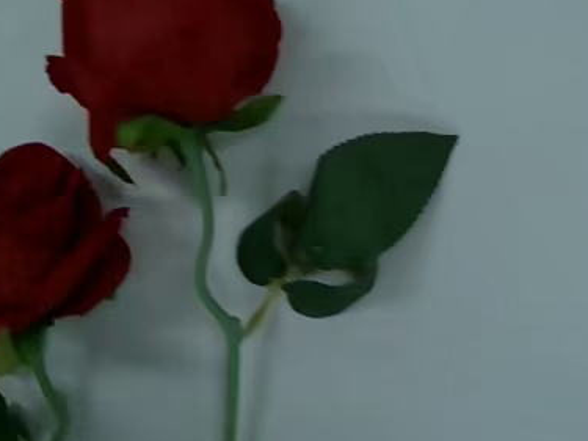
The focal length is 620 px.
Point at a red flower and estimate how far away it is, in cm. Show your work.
Position in the image: (179, 33)
Opposite edges: (51, 77), (274, 2)
Size in pixels = √((274 − 51)² + (77 − 2)²) = 235 px
Actual size ≈ 8.3 cm
Depth = focal length × actual size / size in pixels = 620 × 8.3 / 235 = 21.9 cm
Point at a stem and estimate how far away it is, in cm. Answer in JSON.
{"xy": [195, 159], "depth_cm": 23.7}
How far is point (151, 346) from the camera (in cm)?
28.2
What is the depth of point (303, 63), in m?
0.252
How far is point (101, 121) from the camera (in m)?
0.211
